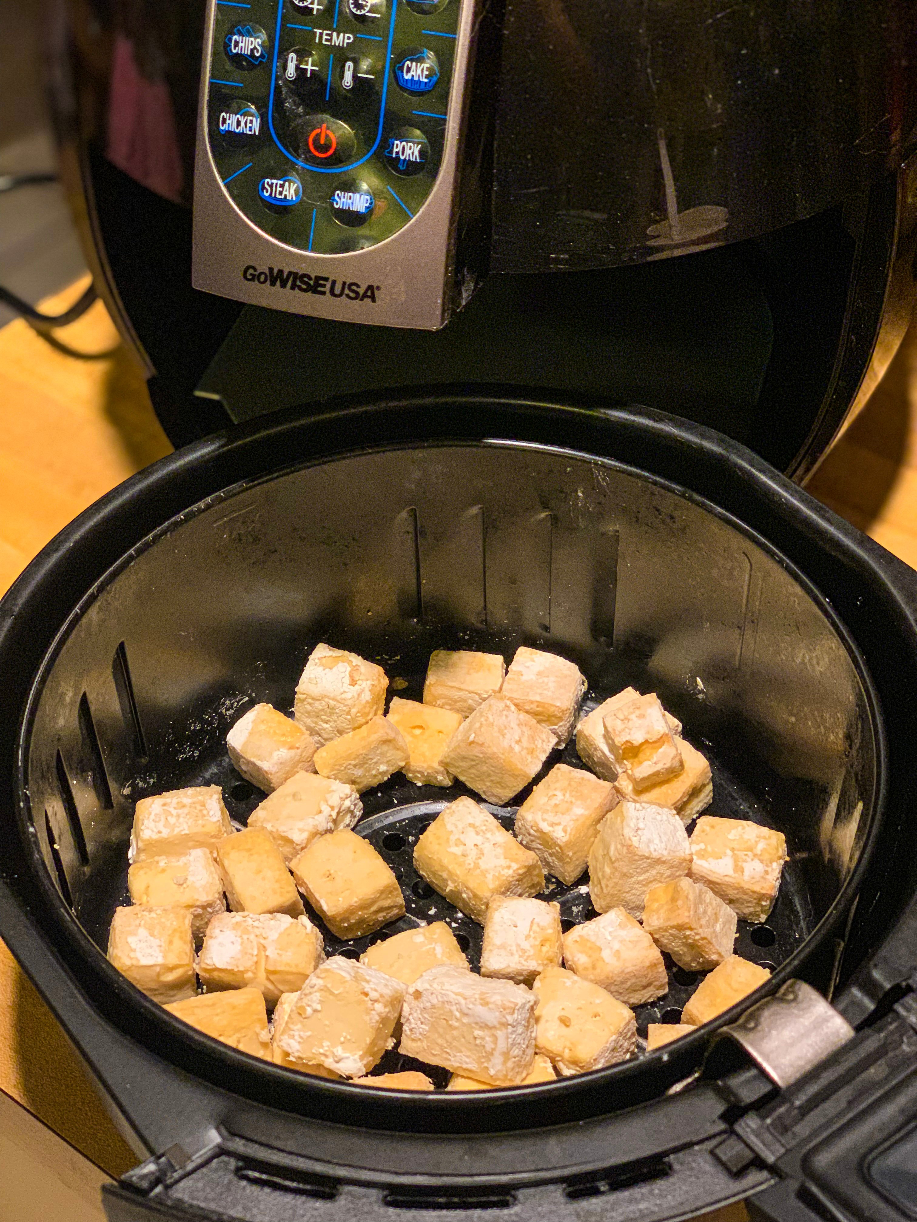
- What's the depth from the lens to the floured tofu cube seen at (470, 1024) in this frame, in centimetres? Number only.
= 40.0
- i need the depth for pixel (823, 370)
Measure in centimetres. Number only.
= 45.0
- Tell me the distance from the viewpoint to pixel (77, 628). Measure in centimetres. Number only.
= 42.6
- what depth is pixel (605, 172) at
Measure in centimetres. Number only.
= 38.3
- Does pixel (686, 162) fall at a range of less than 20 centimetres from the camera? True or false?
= False
